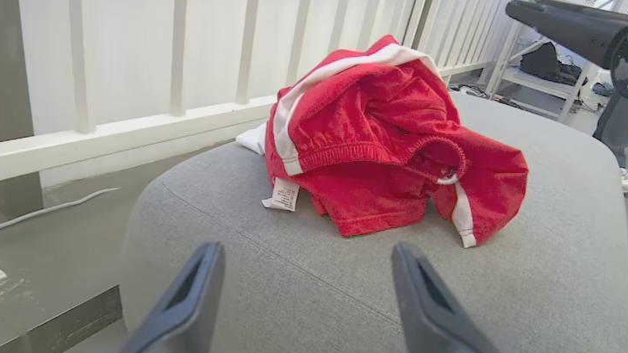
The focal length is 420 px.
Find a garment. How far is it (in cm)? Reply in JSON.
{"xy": [372, 146], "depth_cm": 35.9}
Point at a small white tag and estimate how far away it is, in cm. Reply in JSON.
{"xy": [283, 196], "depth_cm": 40.7}
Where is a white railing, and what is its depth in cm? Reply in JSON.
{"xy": [452, 3], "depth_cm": 185.4}
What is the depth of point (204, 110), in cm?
88.5
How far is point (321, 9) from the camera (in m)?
1.214
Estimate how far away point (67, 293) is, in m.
0.616
